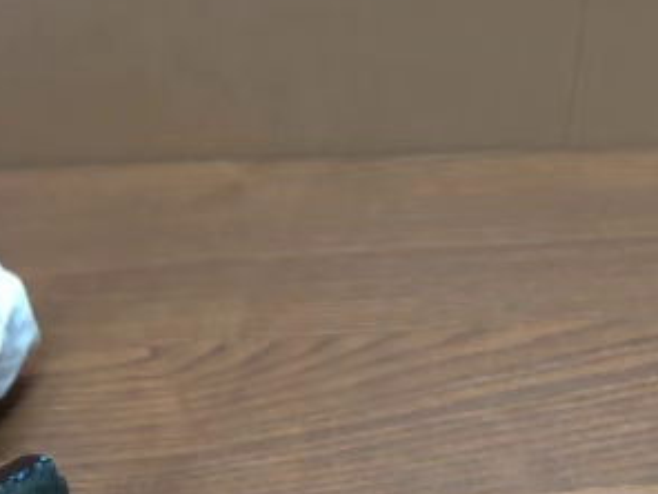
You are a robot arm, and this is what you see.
Q: Which is at a greater distance from the camera, pixel (479, 74) or pixel (525, 228)?
A: pixel (479, 74)
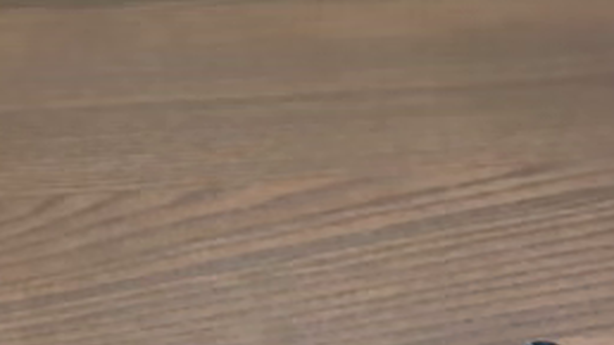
Q: Which is at a greater distance from the camera, pixel (553, 284) or pixel (270, 8)?
A: pixel (270, 8)
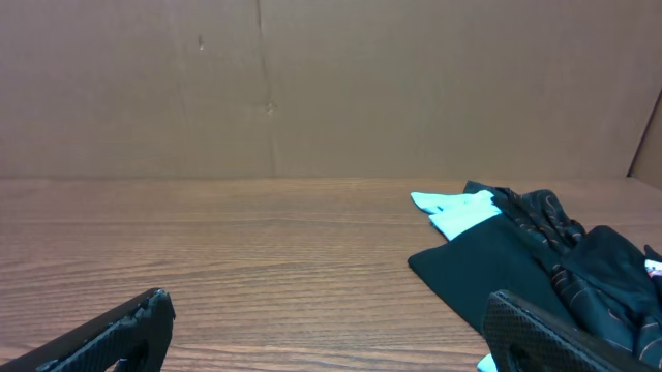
Q: Which is at a greater distance from the camera, pixel (351, 35) or pixel (332, 250)?
A: pixel (351, 35)
